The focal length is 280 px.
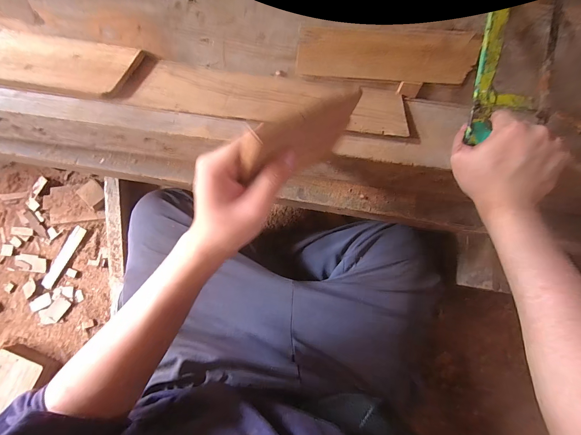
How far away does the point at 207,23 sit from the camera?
39.7 centimetres

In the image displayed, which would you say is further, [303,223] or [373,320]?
[303,223]

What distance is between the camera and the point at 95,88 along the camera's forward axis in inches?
14.75

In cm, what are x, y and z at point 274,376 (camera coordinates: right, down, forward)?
(-2.3, 22.4, 39.3)

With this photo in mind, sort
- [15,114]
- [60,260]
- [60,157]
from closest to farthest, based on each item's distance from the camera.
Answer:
[15,114]
[60,157]
[60,260]

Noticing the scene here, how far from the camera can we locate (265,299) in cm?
43.6

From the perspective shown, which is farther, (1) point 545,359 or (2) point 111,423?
(2) point 111,423

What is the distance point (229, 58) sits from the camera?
1.384 feet

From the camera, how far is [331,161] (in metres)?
0.373

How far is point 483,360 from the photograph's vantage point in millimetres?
635

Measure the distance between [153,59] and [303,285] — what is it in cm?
41.9

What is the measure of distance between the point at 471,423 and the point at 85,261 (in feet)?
3.281

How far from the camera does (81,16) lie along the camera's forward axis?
40.2 centimetres

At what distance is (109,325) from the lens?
295 millimetres

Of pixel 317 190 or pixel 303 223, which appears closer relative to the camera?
pixel 317 190

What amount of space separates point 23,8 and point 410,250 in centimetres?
69.6

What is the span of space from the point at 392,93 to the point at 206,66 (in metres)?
0.290

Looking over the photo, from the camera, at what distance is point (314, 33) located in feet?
1.279

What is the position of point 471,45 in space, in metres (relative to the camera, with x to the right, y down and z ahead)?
(0.251, -0.239, 0.389)

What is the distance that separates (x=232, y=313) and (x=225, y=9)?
433 mm

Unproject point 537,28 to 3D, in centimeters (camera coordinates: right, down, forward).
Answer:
(32.0, -24.6, 36.3)

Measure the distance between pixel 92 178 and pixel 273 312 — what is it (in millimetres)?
563

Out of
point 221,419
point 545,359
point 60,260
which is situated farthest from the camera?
point 60,260
